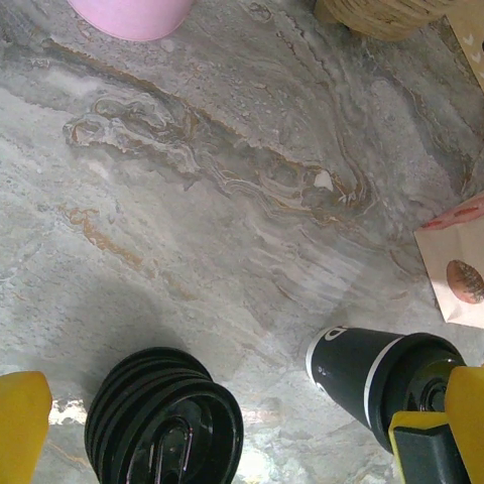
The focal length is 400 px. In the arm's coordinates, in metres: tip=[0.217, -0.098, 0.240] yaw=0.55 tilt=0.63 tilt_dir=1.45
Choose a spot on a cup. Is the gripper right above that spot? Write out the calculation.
Cup: at (366, 368)
Going straight down, the gripper lands at: (122, 298)
Error right in the image: about 0.160 m
Error up in the image: about -0.050 m
Image right, in the arm's axes = (cos(yaw), sin(yaw)) = (cos(0.55), sin(0.55)) = (0.853, 0.523)
Image up, in the arm's axes = (-sin(yaw), cos(yaw)) = (-0.523, 0.853)
Move = error right * image right + error up * image up = 0.160 * (0.853, 0.523) + (-0.050) * (-0.523, 0.853) = (0.163, 0.041) m
New position = tip + move = (0.217, -0.098) + (0.163, 0.041) = (0.380, -0.057) m
Length of the move = sqrt(0.163^2 + 0.041^2) = 0.168 m
Lined up (within 0.02 m)? 0.168 >= 0.02, so no
